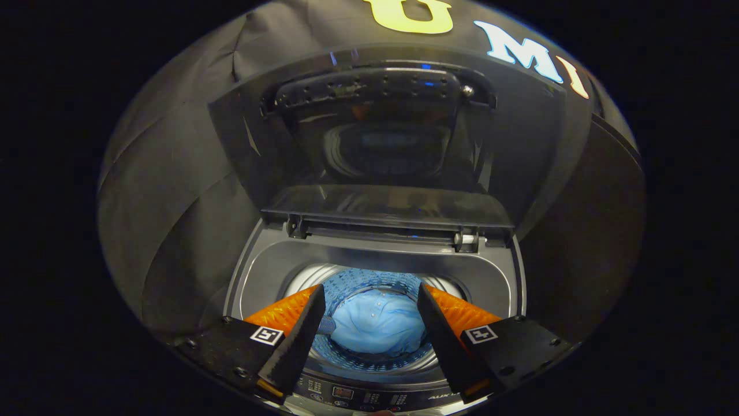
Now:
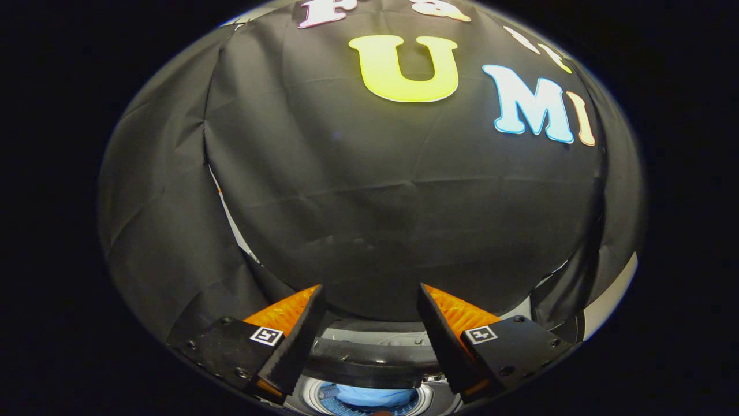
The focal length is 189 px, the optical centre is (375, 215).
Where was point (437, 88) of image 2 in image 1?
[435, 26]
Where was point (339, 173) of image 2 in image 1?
hidden
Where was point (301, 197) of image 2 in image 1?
hidden
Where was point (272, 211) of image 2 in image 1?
hidden
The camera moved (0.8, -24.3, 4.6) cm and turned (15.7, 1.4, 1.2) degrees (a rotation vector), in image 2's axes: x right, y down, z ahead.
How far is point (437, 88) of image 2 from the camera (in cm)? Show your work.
Match in image 1: (435, 26)
Lens distortion: too large to triangulate
Estimated depth: about 41.3 cm
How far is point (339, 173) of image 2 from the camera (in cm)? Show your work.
Match in image 1: hidden, so can't triangulate
Estimated depth: about 53.0 cm
